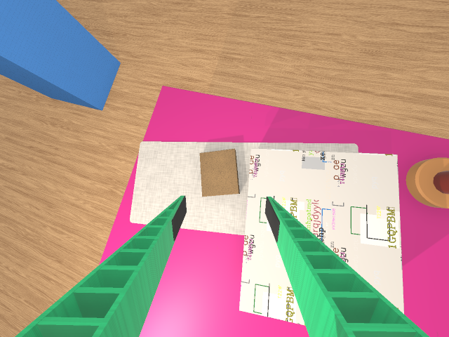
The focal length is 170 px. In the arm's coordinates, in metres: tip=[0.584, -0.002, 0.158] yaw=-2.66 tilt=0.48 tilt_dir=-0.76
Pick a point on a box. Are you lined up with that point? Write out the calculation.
Box: pixel (219, 173)
Where the gripper would land: (243, 197)
Gap right in the picture ~ -0.050 m
Gap up in the picture ~ 0.052 m
Picture right, in the arm's axes = (cos(yaw), sin(yaw)) = (cos(-2.66), sin(-2.66)) = (-0.886, -0.463)
Picture up, in the arm's axes = (-sin(yaw), cos(yaw)) = (0.463, -0.886)
Move = gap right * picture right + gap up * picture up = -0.050 * (-0.886, -0.463) + 0.052 * (0.463, -0.886) = (0.068, -0.023) m
Target = tip + move = (0.584, -0.002) + (0.068, -0.023) = (0.652, -0.025) m
Length of the move = sqrt(0.068**2 + (-0.023)**2) = 0.072 m
Lined up (within 0.02 m)? 0.072 >= 0.02, so no
